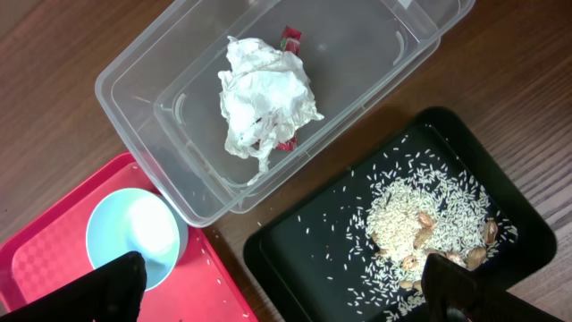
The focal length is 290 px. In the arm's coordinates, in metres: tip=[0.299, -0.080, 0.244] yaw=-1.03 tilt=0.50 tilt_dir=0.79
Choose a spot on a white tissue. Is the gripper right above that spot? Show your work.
White tissue: pixel (266, 95)
Going straight down, the gripper lands at: (312, 200)
Error right in the picture ≈ -0.047 m
Error up in the picture ≈ 0.116 m
Picture right, in the arm's axes = (cos(yaw), sin(yaw)) = (cos(-1.03), sin(-1.03)) = (0.515, -0.857)
Picture up, in the arm's axes = (-sin(yaw), cos(yaw)) = (0.857, 0.515)
Move = error right × picture right + error up × picture up = -0.047 × (0.515, -0.857) + 0.116 × (0.857, 0.515) = (0.075, 0.100) m
New position = tip + move = (0.299, -0.080) + (0.075, 0.100) = (0.374, 0.020) m
Distance to move = √(0.075² + 0.100²) = 0.125 m
Lined up (within 0.02 m)? 0.125 ≥ 0.02, so no
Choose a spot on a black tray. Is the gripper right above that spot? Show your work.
Black tray: pixel (289, 265)
Going straight down, the gripper lands at: (312, 200)
Error right in the picture ≈ -0.028 m
Error up in the picture ≈ -0.079 m
Picture right, in the arm's axes = (cos(yaw), sin(yaw)) = (cos(-1.03), sin(-1.03)) = (0.515, -0.857)
Picture up, in the arm's axes = (-sin(yaw), cos(yaw)) = (0.857, 0.515)
Move = error right × picture right + error up × picture up = -0.028 × (0.515, -0.857) + (-0.079) × (0.857, 0.515) = (-0.082, -0.017) m
New position = tip + move = (0.299, -0.080) + (-0.082, -0.017) = (0.217, -0.097) m
Distance to move = √((-0.082)² + (-0.017)²) = 0.084 m
Lined up (within 0.02 m)? 0.084 ≥ 0.02, so no
